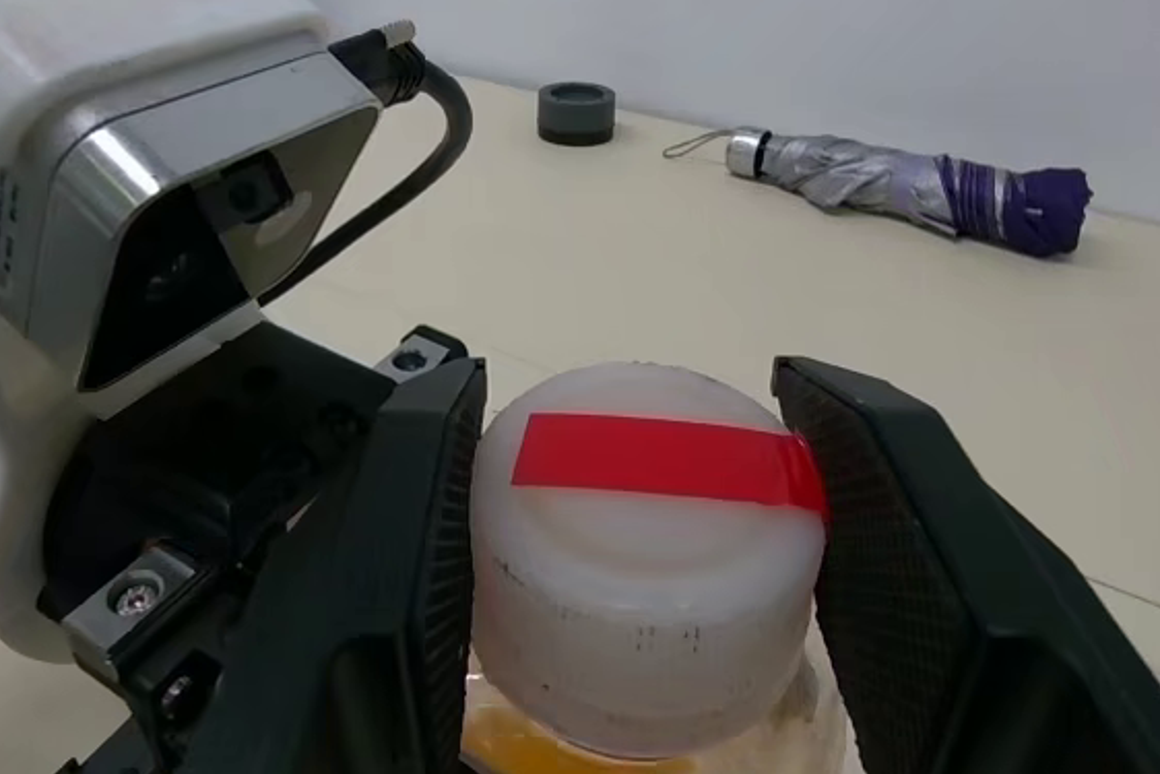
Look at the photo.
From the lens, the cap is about 77 millimeters away.
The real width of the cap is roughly 34 millimeters.
